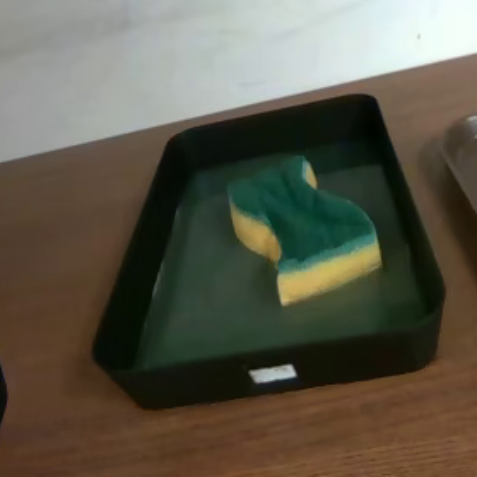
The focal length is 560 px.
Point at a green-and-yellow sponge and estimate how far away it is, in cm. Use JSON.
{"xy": [300, 226], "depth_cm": 35.8}
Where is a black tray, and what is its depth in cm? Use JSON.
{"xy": [200, 341], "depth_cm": 33.1}
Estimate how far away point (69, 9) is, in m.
0.572
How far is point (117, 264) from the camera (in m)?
0.423
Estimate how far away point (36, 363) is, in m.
0.353
